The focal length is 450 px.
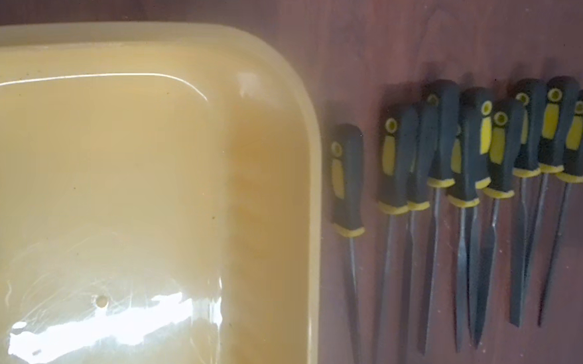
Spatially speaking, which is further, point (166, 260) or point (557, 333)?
point (557, 333)

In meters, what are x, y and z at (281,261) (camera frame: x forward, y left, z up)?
(0.210, 0.007, -0.033)

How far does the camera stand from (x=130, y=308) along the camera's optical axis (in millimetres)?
225

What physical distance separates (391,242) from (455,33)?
0.422 ft

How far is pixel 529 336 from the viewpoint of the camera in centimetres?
41.8

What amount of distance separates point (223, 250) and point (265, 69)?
0.363ft

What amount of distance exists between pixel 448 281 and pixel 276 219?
19.0cm

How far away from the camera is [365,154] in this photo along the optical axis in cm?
28.6

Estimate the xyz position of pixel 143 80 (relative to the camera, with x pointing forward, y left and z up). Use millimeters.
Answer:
(200, 71, 45)

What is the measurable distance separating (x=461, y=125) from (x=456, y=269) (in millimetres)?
103

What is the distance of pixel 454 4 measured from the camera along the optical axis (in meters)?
0.294

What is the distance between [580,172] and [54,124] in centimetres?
35.6

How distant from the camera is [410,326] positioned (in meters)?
0.344

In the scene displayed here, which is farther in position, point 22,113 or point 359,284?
point 359,284

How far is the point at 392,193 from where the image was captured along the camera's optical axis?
0.950ft

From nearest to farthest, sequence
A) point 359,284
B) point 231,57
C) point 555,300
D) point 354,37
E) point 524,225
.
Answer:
point 231,57 → point 354,37 → point 359,284 → point 524,225 → point 555,300

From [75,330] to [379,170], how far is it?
19.4cm

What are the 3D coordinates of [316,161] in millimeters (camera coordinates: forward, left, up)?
(182, -8, 8)

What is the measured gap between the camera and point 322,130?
265 mm

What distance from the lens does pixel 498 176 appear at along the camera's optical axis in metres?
0.331

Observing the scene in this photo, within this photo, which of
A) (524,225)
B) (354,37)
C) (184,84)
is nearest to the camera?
(184,84)

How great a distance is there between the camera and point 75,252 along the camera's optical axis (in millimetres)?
202

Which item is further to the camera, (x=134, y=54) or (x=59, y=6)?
(x=134, y=54)
